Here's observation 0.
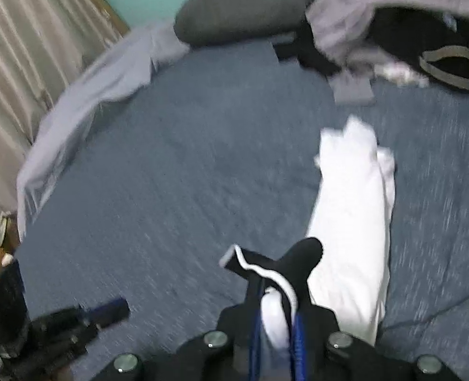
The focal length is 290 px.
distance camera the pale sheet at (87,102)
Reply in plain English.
About 101.6 cm from the camera.
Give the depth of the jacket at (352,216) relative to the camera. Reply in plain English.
About 33.7 cm.
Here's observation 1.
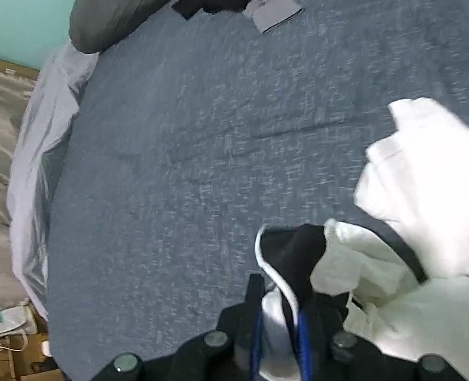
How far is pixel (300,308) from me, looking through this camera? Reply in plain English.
9.3 cm from the camera.
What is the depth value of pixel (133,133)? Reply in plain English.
The depth is 62.2 cm.
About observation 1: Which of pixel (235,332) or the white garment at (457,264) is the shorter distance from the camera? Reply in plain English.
Going with pixel (235,332).
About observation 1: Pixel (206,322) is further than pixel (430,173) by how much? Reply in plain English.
Around 15.5 cm deeper.
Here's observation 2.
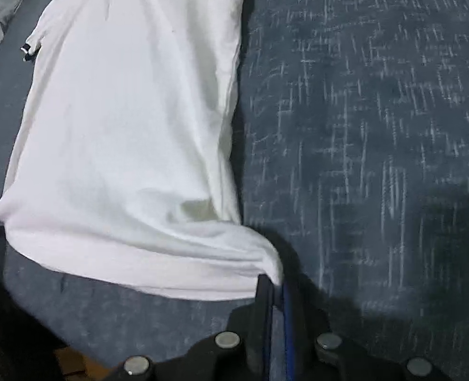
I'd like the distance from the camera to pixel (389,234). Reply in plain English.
Roughly 10.6 cm from the viewpoint.
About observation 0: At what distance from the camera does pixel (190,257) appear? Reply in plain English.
It's 45.6 cm away.
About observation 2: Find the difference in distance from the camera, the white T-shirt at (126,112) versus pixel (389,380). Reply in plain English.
16.3 cm behind.
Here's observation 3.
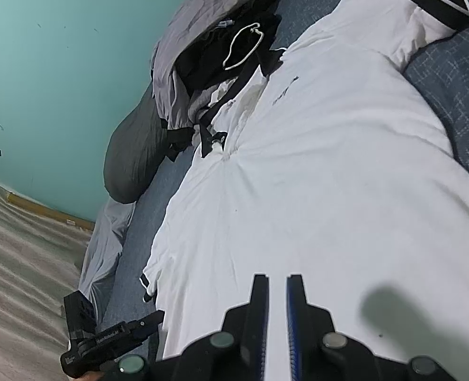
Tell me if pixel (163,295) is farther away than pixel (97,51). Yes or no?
no
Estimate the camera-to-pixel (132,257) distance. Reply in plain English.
Maybe 95.9 cm.
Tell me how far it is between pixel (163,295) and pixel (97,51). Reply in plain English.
I'd say 121.3 cm.
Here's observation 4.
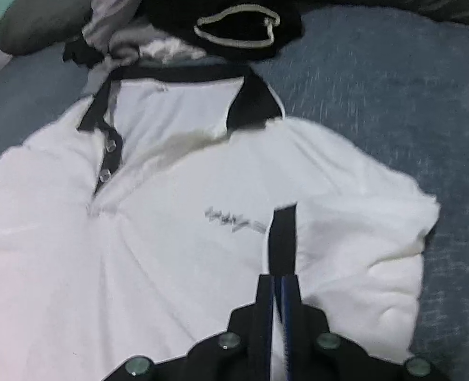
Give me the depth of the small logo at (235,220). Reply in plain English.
Estimated at 20.2 cm.
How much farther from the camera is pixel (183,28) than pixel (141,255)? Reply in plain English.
Pixel (183,28) is 21.2 cm farther back.
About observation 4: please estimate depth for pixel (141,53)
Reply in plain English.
The camera is 42.7 cm from pixel (141,53).
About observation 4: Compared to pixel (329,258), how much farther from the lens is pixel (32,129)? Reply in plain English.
Looks like 20.9 cm.
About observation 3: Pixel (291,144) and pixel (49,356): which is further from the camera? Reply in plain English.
Pixel (49,356) is the more distant one.
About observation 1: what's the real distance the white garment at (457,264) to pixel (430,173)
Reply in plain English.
That's roughly 8.5 cm.
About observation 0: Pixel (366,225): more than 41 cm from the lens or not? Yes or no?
no
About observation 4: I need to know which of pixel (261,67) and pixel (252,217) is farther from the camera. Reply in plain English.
Pixel (261,67) is deeper.
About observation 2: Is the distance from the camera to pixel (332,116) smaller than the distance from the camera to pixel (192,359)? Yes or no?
no
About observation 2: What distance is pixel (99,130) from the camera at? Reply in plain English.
Close to 23.4 cm.
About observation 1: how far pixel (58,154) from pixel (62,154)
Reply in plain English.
Roughly 1.6 cm.
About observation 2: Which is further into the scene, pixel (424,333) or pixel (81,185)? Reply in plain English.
Pixel (81,185) is farther.
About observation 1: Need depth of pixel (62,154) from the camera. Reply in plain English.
I'd estimate 94.5 cm.
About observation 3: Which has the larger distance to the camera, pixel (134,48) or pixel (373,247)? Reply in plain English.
Pixel (134,48) is deeper.
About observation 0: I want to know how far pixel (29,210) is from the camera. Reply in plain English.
Estimated at 87.6 cm.
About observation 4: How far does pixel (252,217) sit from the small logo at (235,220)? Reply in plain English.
roughly 1.2 cm
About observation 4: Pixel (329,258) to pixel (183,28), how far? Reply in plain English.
Around 41.2 cm.
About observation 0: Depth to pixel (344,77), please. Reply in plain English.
The camera is 56.1 cm from pixel (344,77).
